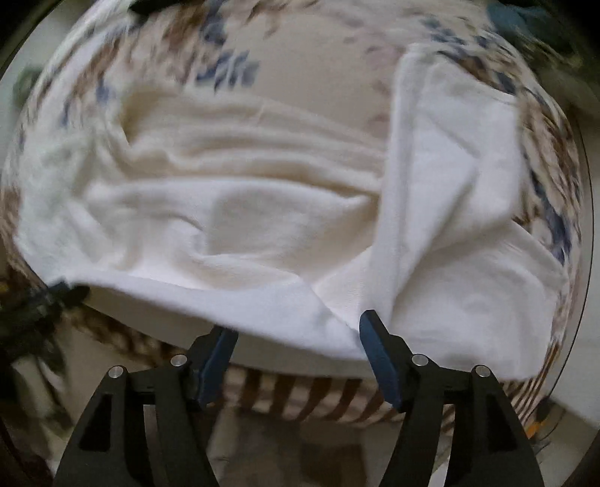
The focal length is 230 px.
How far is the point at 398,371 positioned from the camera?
6.8 centimetres

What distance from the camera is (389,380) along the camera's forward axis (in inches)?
2.82
